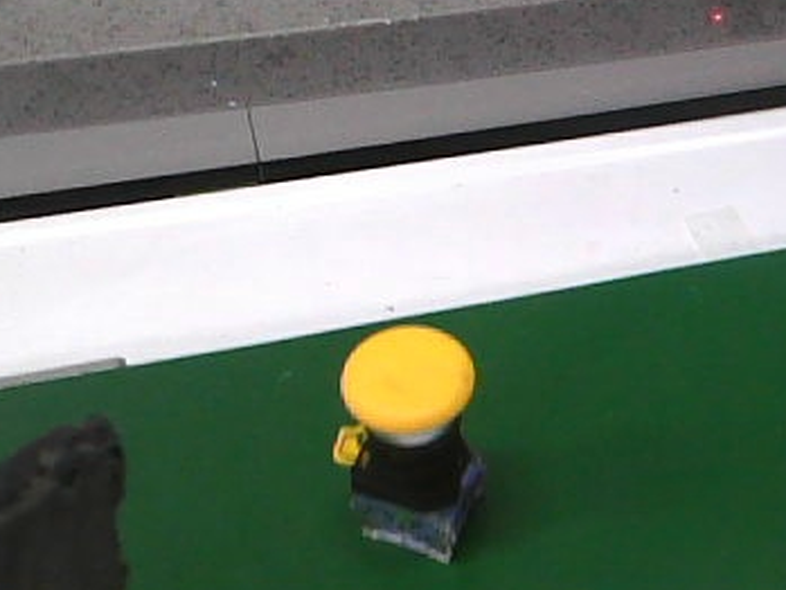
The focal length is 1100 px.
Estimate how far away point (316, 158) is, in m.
0.599
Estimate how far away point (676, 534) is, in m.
0.360
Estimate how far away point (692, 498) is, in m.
0.370
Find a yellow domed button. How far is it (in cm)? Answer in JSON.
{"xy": [406, 383], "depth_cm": 31.8}
